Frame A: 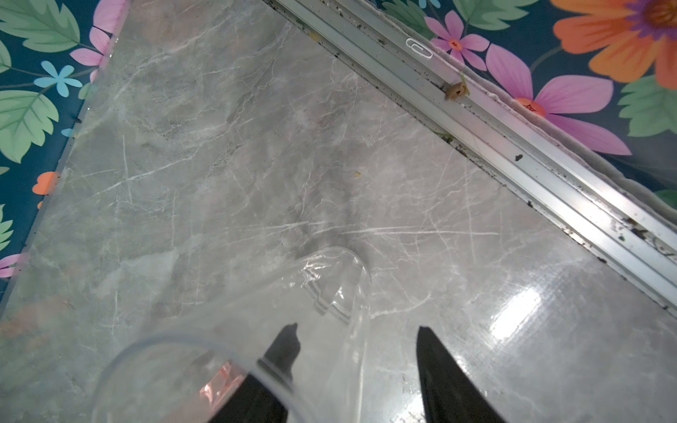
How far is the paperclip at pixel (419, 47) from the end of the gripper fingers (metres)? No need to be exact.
about 0.23 m
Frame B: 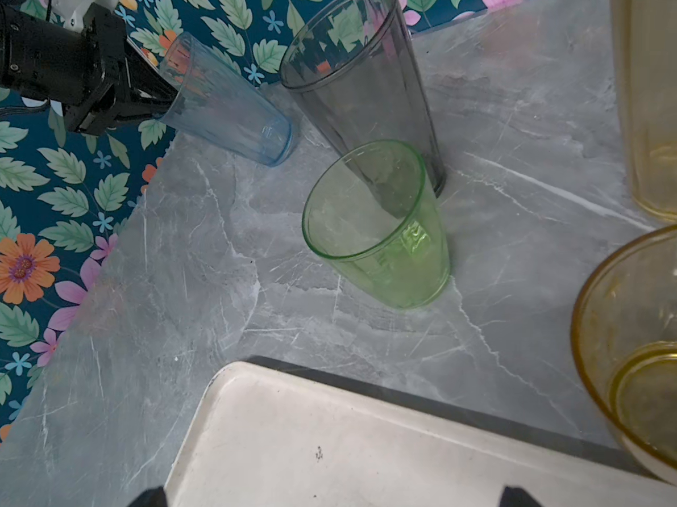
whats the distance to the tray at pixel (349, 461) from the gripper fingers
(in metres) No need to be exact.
about 0.17 m
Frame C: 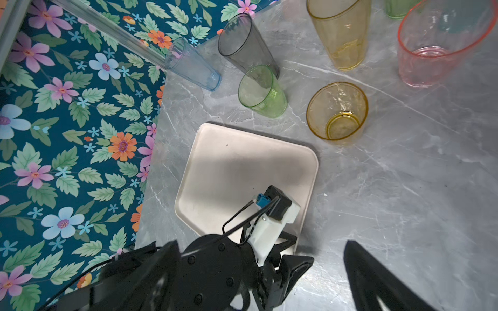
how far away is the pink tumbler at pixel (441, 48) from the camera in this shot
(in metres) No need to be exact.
about 0.27 m
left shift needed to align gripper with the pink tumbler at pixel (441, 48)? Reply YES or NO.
NO
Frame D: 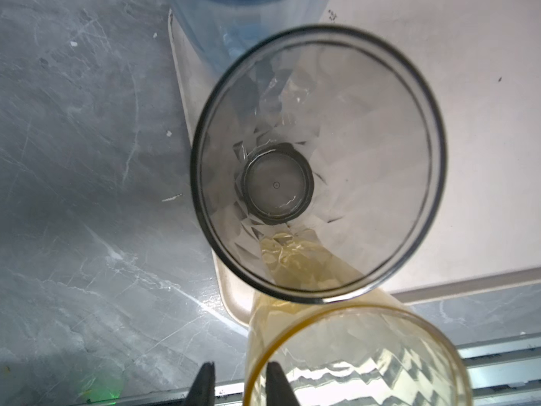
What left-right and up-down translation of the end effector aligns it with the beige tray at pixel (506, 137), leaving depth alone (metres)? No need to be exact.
0.22 m right; 0.06 m up
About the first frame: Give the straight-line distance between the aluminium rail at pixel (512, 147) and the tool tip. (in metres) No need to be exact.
about 0.21 m
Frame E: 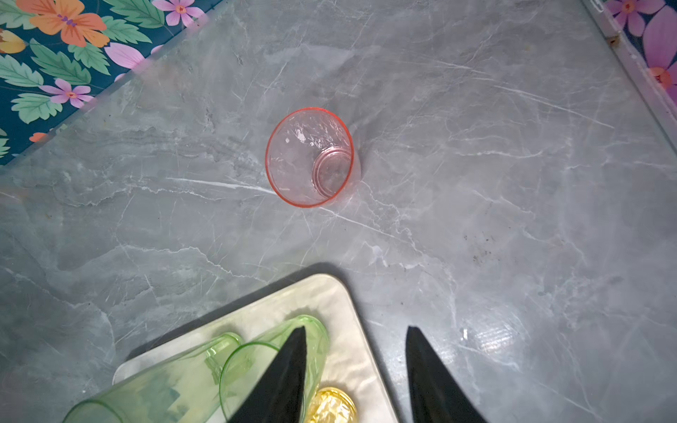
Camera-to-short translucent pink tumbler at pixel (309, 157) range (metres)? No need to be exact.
about 0.31 m
